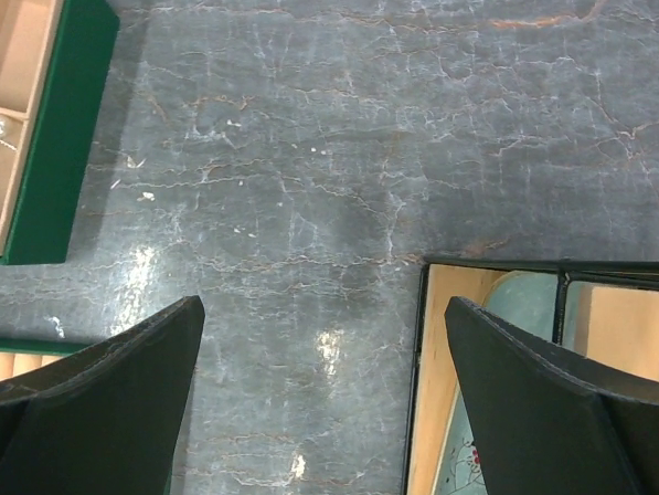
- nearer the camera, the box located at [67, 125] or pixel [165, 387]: pixel [165, 387]
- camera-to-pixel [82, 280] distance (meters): 0.288
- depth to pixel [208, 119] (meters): 0.297
